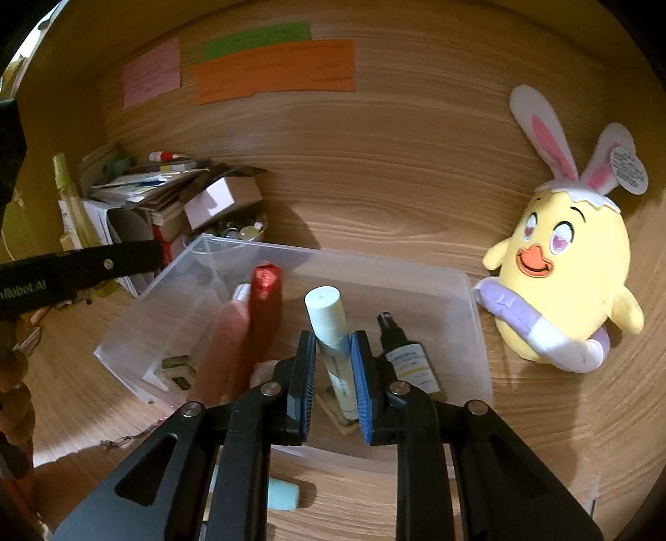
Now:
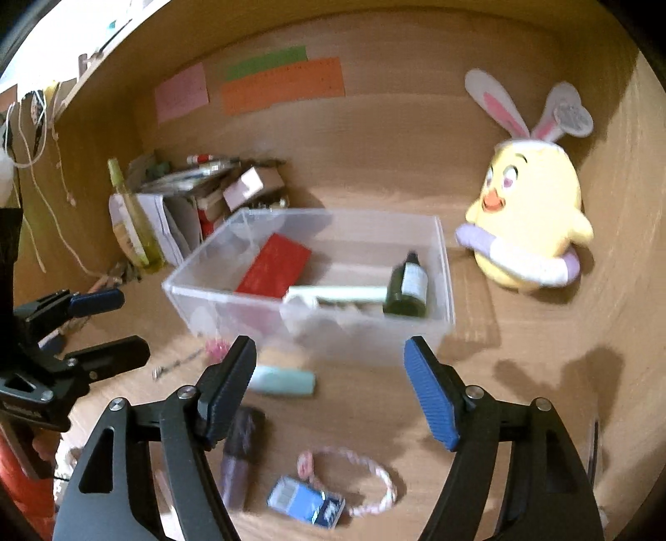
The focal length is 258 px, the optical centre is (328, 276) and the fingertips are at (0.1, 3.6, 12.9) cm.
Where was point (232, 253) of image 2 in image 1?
[193, 286]
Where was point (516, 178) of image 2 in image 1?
[571, 240]
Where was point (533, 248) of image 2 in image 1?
[573, 328]
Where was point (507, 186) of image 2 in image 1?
[557, 246]
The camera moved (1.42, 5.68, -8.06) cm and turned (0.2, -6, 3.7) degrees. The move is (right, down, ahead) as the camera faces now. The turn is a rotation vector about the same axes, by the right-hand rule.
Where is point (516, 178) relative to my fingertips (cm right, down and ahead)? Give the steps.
Same point in image 1: (571, 240)
Lens distortion: too large to triangulate
Depth ≈ 19.4 cm
Right of the camera ≈ 19.0 cm
Down from the camera ≈ -9.8 cm
Offset = (right, down, depth) - fingertips = (19.0, -9.8, 19.4) - (0.1, 3.6, 12.9) = (18.9, -13.4, 6.5) cm
Would closing now pinch that exact spot? no
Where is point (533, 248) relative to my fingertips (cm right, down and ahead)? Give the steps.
Same point in image 1: (573, 328)
Lens distortion: too large to triangulate
Depth ≈ 18.8 cm
Right of the camera ≈ 19.7 cm
Down from the camera ≈ -2.7 cm
Offset = (right, down, depth) - fingertips = (19.7, -2.7, 18.8) - (0.1, 3.6, 12.9) = (19.6, -6.3, 5.9) cm
Would closing now pinch that exact spot? no
